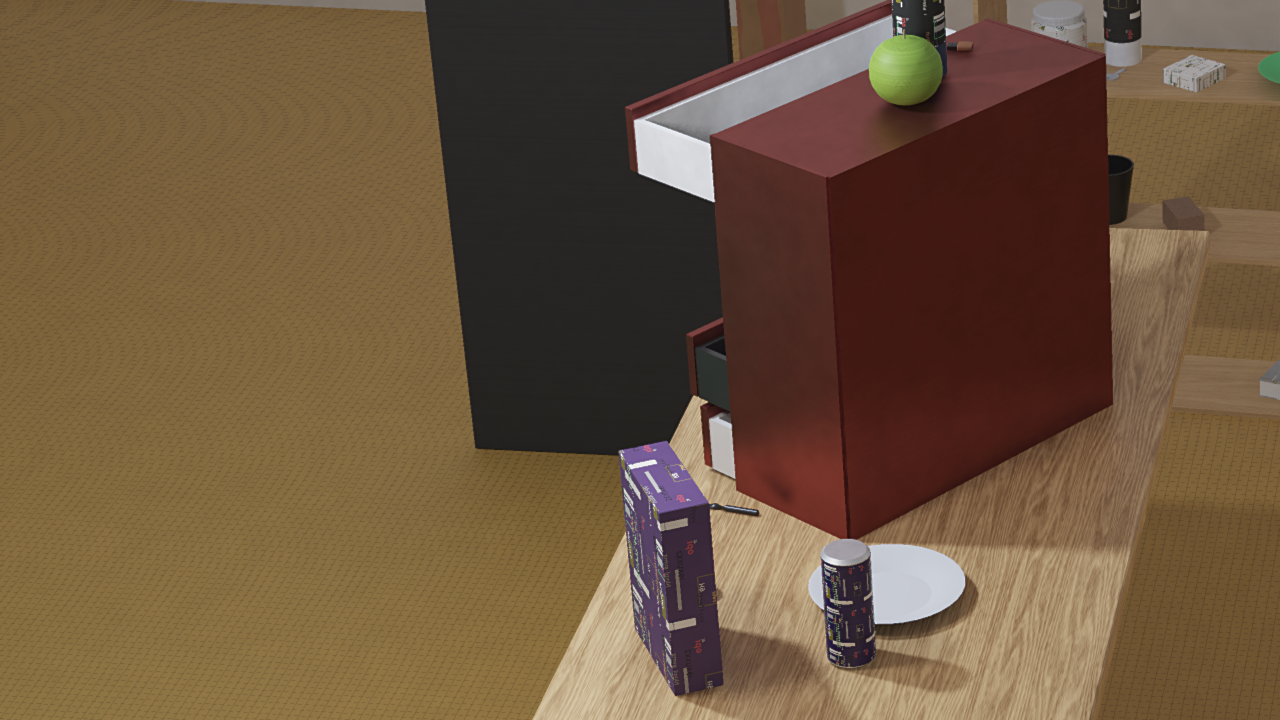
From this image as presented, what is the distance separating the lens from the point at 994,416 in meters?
4.08

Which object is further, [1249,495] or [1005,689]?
[1249,495]

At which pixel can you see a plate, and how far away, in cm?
[906,583], 388.0 cm

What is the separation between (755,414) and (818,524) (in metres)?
0.15

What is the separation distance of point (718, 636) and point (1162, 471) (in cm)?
203.6

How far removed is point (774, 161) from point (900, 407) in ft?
1.10

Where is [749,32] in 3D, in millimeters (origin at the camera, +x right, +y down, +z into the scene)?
(215, -643, 6886)

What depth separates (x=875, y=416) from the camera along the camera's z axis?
3.94m

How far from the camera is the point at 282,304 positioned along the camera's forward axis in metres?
6.41

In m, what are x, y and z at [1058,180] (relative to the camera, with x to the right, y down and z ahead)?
(0.482, -0.207, 4.037)

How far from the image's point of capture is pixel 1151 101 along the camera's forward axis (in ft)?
22.77

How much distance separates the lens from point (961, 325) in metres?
4.00

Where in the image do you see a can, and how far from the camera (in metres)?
(848, 603), 3.696 metres

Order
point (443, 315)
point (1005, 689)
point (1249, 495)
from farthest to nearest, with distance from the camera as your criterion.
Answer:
point (443, 315) > point (1249, 495) > point (1005, 689)

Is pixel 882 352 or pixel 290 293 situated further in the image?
pixel 290 293

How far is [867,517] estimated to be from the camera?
13.077 feet

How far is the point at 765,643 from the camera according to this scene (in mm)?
3798

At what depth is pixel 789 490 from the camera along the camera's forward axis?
4.03 meters

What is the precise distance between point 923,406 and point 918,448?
0.05 m
